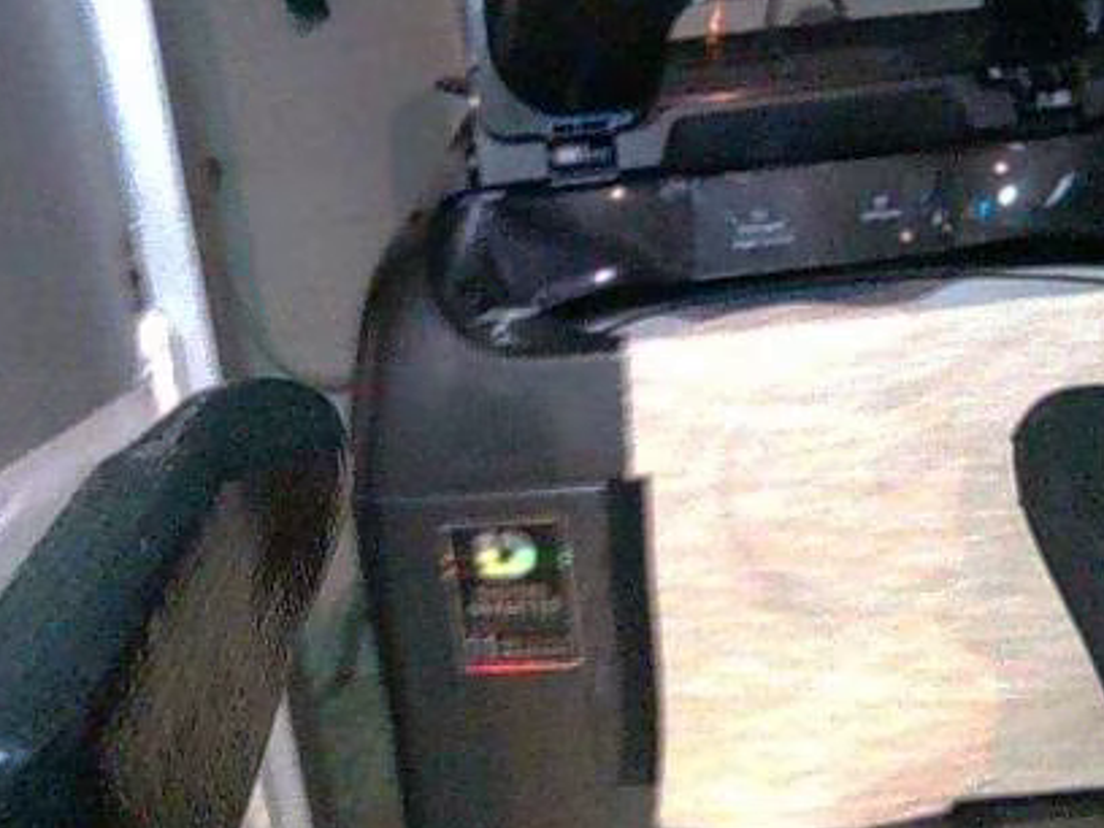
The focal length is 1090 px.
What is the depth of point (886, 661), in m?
0.413
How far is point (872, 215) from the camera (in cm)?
53.9
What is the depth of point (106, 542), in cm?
6.8
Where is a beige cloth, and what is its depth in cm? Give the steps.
Location: (875, 664)
Edge pixels: (999, 305), (1042, 790)
Span in the image = sqrt((1042 - 999)^2 + (790 - 305)^2) = 487 px
Physical span ≈ 18.6 cm
Depth = focal length * physical span / span in the image = 1090 * 18.6 / 487 = 41.6 cm
